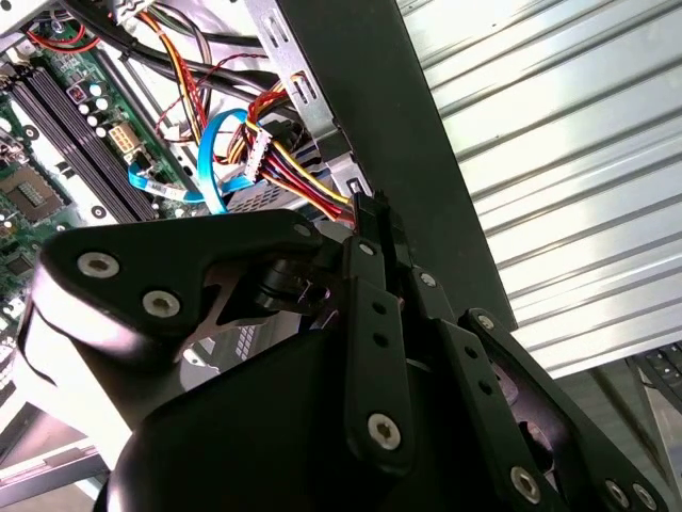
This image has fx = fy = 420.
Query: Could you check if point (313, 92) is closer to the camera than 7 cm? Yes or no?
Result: no
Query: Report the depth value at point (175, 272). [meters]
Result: 0.079 m from the camera.
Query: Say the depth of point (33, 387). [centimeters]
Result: About 7.9 cm.
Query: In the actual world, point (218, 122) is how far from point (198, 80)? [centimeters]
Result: Roughly 8.2 cm.
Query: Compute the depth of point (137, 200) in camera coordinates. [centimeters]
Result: I'd estimate 33.9 cm.
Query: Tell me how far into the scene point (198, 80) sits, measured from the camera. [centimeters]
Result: 25.1 cm.
